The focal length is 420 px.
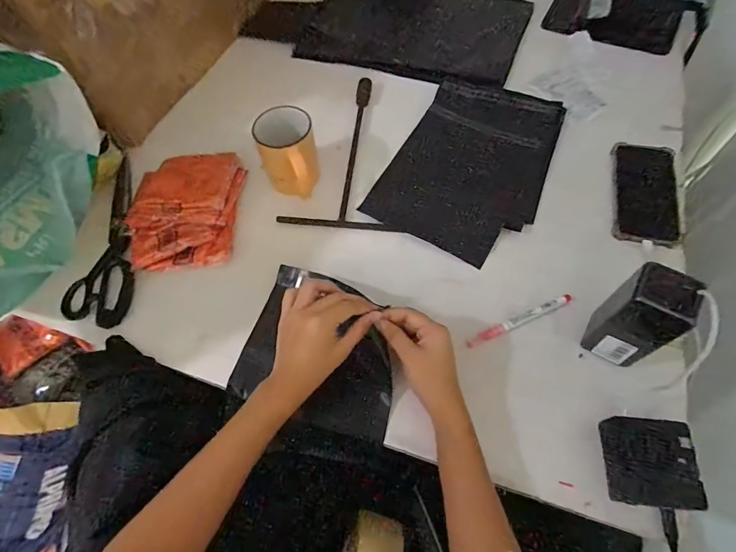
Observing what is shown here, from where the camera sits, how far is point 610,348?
456mm

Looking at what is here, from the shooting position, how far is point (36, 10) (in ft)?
1.611

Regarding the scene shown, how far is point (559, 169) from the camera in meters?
0.617

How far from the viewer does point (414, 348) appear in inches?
17.44

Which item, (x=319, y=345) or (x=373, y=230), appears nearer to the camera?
(x=319, y=345)

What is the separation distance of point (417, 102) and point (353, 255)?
0.309 metres

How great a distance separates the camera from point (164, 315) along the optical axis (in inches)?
20.76

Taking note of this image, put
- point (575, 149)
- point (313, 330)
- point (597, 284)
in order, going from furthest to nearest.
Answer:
point (575, 149), point (597, 284), point (313, 330)

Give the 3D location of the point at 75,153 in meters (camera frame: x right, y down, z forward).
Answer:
(-0.330, -0.138, 0.469)

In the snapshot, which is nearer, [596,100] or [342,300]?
[342,300]

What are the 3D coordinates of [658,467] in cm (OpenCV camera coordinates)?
(27.2, 18.0, 40.3)

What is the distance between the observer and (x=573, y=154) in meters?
0.629

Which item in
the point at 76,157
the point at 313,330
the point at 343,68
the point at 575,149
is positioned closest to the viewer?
the point at 313,330

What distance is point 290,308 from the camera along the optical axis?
0.444 m

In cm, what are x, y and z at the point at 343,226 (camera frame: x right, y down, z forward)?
(-3.4, -6.9, 58.4)

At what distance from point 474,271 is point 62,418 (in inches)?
31.71

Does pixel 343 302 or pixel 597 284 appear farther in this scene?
pixel 597 284

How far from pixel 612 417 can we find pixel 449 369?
0.565 feet

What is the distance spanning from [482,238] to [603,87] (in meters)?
0.383

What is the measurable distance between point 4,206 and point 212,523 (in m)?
0.475

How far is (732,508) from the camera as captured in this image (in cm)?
62.2

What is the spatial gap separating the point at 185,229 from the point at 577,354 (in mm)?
510

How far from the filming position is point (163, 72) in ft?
2.138
